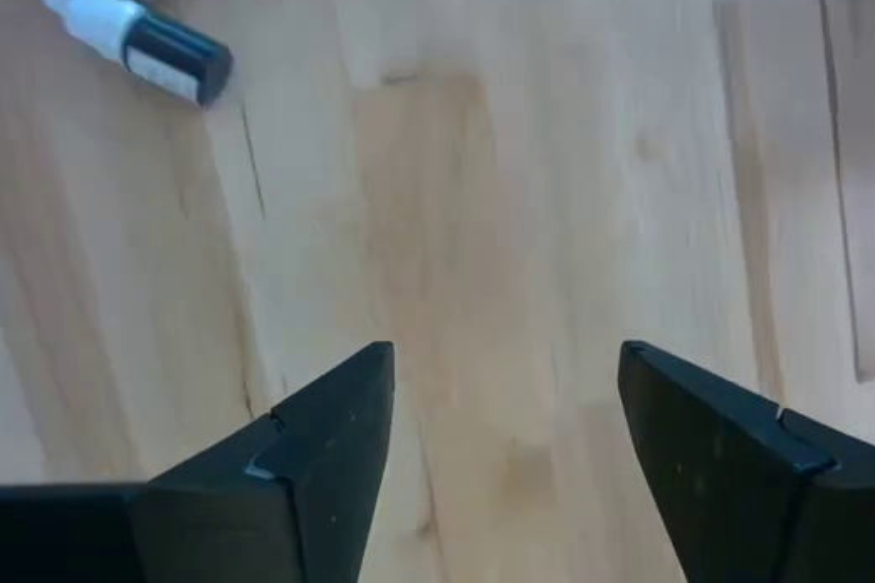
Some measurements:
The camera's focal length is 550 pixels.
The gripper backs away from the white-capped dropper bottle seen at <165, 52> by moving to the right.
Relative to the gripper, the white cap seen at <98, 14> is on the left.
